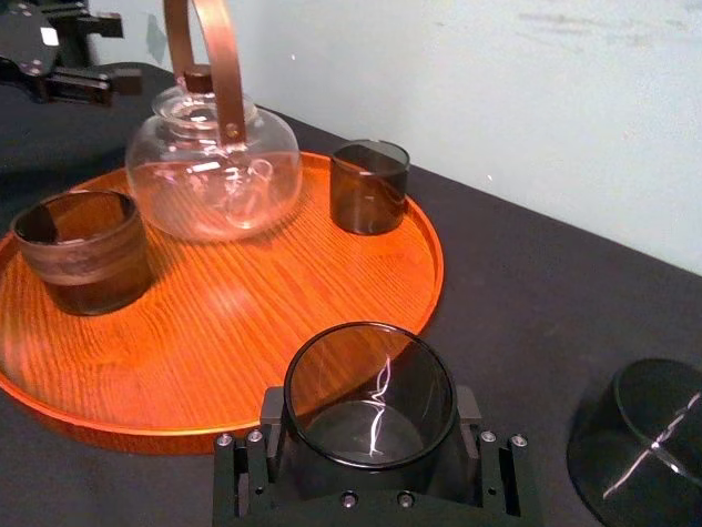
z offset point <451, 51> from the tray near <423, 276>: 9.4 cm
point <13, 57> distance from lens: 31.5 cm
closer to viewer point <409, 148> vs point <648, 231>: point <648, 231>
camera depth of point <573, 307>: 31.5 cm
line length point <648, 231> to the tray near <423, 276>: 21.3 cm
point <451, 51> to point <409, 148> dist: 11.4 cm
Distance (point <525, 294>, point <344, 108>): 34.1 cm
range to point <344, 108>: 54.7 cm
